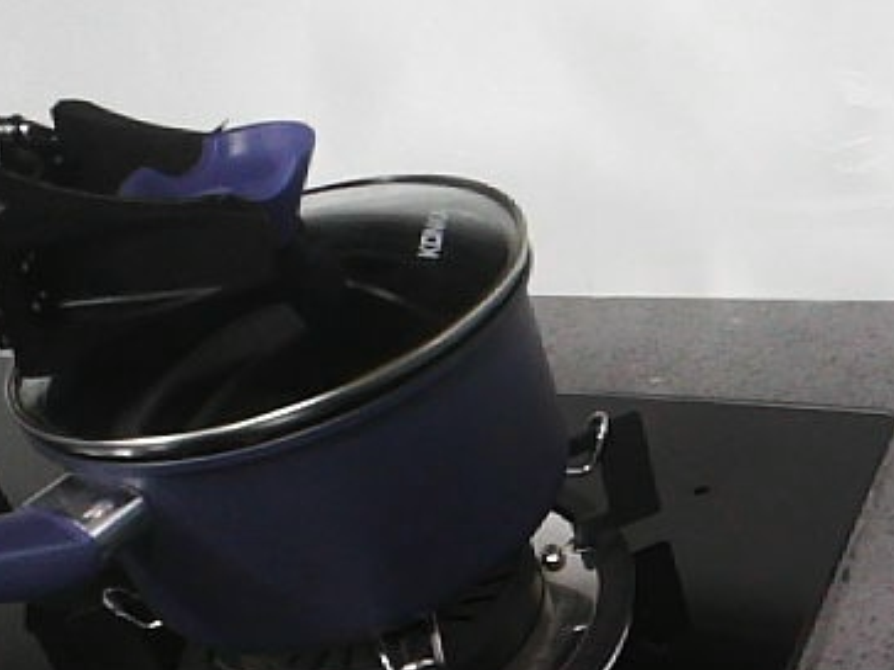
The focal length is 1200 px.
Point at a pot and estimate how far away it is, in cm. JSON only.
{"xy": [304, 471], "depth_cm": 33.2}
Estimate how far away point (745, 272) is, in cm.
63.8
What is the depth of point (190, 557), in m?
0.35
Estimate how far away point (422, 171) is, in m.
0.68
